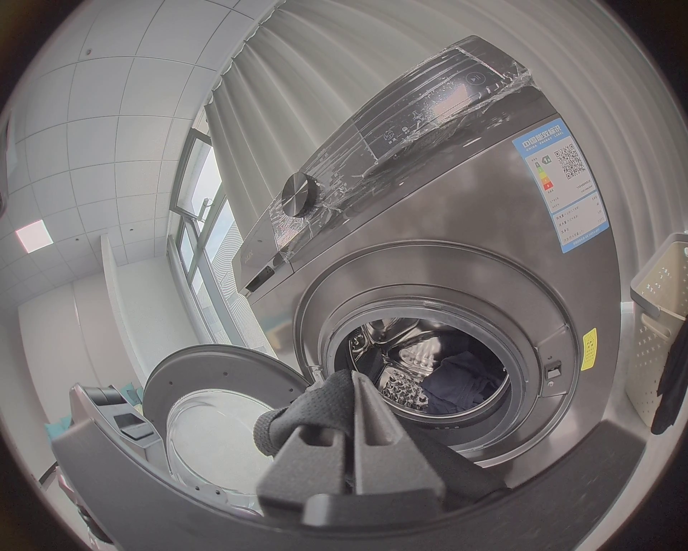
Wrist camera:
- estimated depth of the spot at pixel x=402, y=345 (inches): 22
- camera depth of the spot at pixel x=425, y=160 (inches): 6
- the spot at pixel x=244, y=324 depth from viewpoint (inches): 83
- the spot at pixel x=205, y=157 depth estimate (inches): 67
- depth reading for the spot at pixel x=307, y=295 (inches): 11
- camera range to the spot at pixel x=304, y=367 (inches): 14
